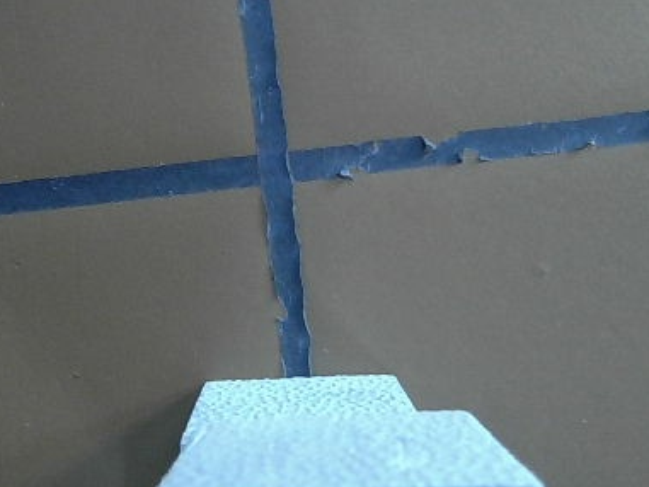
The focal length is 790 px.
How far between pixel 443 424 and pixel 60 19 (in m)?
0.171

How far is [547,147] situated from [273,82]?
88mm

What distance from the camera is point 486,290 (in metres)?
0.253

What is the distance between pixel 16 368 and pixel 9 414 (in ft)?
0.048

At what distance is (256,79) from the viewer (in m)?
0.244

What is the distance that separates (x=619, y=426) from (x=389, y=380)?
76 mm

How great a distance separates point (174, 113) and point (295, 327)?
0.077 m

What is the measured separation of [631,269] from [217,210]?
13.2 cm

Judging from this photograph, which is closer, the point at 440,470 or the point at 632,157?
the point at 440,470

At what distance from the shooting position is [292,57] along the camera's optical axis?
244mm

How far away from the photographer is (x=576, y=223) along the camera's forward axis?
0.254m

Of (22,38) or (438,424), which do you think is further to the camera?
(22,38)

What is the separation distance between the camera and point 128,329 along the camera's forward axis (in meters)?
0.247

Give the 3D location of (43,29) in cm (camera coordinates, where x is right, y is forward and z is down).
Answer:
(-8.7, 23.9, -6.6)

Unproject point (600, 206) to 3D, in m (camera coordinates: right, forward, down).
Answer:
(0.087, 0.254, -0.012)

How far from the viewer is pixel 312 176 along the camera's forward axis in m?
0.247

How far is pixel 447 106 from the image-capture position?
24.9 cm

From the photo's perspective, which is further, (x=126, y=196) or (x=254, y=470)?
(x=126, y=196)

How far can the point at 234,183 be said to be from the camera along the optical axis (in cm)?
24.6

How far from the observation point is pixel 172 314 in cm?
24.7

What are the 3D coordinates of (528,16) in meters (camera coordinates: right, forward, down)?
(0.064, 0.248, -0.071)
